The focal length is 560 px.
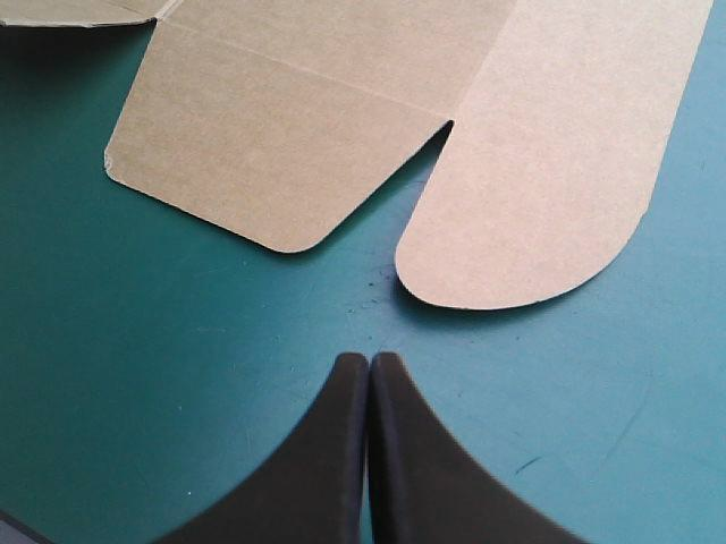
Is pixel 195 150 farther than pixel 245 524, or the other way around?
pixel 195 150

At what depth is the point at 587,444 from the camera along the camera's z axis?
22.1 cm

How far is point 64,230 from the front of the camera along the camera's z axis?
265 millimetres

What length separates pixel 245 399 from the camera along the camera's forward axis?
0.23m

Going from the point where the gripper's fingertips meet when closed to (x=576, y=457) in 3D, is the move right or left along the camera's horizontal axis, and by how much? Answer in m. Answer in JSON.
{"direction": "right", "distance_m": 0.082}

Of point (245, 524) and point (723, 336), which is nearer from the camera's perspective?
point (245, 524)

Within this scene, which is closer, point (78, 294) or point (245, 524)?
point (245, 524)

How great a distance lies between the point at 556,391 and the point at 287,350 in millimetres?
112

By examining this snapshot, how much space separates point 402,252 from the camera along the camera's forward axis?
0.26 meters

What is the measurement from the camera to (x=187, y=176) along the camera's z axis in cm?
27.6

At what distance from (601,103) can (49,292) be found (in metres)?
0.28

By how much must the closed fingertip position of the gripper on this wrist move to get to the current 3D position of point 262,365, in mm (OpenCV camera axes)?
(-43, 18, 113)

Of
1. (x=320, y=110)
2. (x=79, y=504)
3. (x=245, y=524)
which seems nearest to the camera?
(x=245, y=524)

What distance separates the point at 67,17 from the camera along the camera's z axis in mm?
300

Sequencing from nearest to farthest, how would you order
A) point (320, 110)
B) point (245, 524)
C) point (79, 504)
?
point (245, 524) < point (79, 504) < point (320, 110)

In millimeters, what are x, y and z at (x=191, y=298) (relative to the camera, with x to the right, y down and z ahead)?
(-76, 24, 249)

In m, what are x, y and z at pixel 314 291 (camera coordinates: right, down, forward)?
(-0.021, 0.021, 0.251)

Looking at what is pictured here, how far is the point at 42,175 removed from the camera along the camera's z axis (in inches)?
10.98

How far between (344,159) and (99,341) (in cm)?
13.9

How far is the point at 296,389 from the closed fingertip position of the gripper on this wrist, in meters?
0.12

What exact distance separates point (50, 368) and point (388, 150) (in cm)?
18.0

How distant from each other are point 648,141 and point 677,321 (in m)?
0.09

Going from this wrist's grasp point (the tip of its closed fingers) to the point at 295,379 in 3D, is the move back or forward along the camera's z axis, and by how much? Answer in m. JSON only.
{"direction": "forward", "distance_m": 0.111}

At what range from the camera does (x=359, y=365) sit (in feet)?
0.36

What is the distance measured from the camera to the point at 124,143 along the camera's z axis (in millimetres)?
286

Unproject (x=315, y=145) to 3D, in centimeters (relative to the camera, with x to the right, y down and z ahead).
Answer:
(-2.3, -5.1, 28.4)

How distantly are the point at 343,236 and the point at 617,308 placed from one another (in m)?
0.12
